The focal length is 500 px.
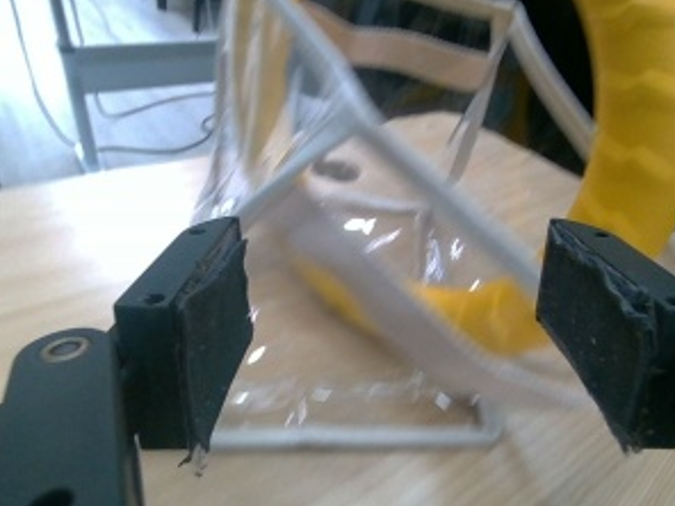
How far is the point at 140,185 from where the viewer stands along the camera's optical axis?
1.575ft

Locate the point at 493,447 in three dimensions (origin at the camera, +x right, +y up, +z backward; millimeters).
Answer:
(93, -116, -286)

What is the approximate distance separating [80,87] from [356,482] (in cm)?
166.2

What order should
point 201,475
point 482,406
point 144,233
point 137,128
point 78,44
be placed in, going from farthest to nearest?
point 137,128, point 78,44, point 144,233, point 482,406, point 201,475

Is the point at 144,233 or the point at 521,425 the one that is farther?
the point at 144,233

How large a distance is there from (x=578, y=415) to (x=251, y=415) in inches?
8.07

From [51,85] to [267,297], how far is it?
2179mm

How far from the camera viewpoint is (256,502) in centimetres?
25.1

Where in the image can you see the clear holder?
[359,226]

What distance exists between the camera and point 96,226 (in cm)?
42.4

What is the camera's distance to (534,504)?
26.1 cm

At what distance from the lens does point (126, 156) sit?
72.47 inches

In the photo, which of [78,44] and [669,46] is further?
[78,44]

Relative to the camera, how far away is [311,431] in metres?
0.277

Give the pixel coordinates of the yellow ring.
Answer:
[644,112]

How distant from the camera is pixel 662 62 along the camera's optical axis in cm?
16.7

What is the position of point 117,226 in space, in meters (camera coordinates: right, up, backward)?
(-0.185, 0.022, -0.426)

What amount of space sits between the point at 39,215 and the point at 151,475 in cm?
27.4

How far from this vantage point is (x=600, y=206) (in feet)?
0.631
